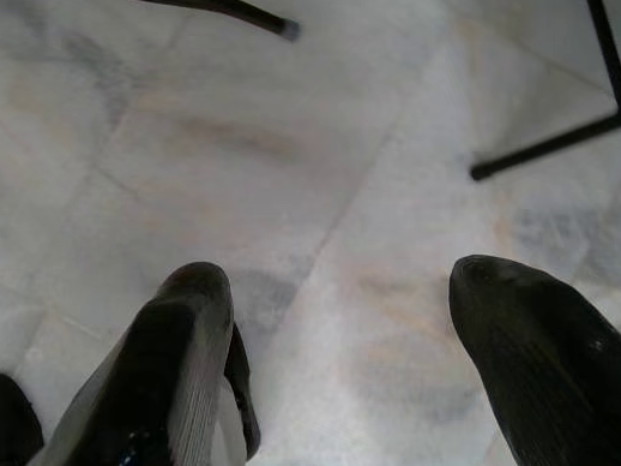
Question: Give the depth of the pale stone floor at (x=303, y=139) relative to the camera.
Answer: ~66.1 cm

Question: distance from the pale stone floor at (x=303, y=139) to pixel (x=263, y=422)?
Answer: ~37.8 cm

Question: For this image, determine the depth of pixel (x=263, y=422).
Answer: ~61.9 cm

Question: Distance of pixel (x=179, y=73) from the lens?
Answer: ~65.8 cm

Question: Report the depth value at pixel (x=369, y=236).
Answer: ~65.4 cm

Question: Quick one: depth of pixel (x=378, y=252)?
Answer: ~65.3 cm

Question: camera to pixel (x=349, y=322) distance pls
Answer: ~64.0 cm

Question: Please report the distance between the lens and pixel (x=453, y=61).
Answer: ~69.2 cm

